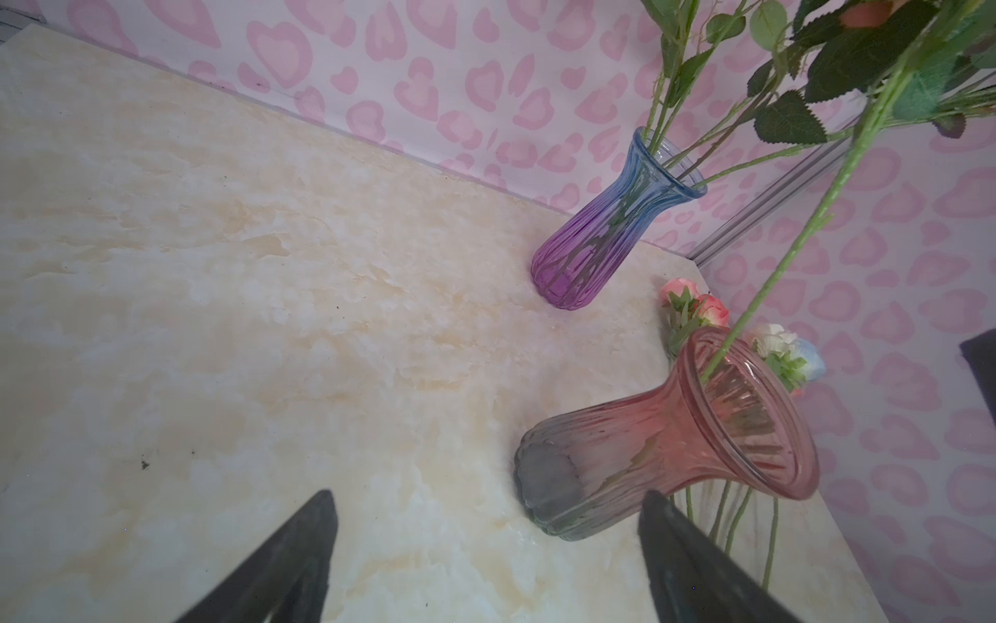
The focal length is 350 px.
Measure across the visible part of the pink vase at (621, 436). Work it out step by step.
True span ≈ 22.4 cm
Edge pixels: (515, 456), (794, 406)
Apparent span = √((794 - 515)² + (456 - 406)²) = 283 px
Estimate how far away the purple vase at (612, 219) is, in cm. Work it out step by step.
True span ≈ 21.1 cm
Edge pixels: (539, 293), (663, 169)
Apparent span = √((663 - 539)² + (293 - 169)²) = 175 px
Distance from the camera = focal length × true span / apparent span = 350 × 21.1 / 175 = 42.2 cm
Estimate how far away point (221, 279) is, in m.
0.322
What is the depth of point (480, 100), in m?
0.524
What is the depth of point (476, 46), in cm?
47.1
